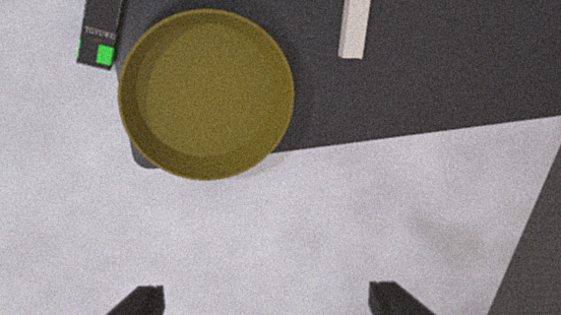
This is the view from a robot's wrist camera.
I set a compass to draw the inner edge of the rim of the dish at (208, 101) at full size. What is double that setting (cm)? 11.5
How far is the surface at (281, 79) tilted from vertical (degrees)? 23
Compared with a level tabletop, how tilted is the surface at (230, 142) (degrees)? 0
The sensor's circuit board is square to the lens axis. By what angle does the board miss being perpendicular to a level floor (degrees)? 64
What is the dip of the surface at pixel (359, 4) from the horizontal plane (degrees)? 0
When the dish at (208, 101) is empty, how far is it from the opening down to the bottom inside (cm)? 2.1
